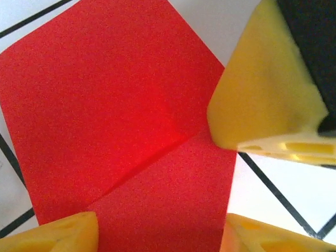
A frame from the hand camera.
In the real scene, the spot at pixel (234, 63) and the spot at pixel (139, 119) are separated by three inches, point to point.
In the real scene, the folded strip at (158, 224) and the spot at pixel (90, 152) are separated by two inches, point to point.
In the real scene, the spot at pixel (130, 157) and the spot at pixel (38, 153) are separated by two inches, point to point.
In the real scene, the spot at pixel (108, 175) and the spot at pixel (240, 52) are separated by three inches, point to point.
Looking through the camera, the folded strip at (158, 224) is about four inches away.
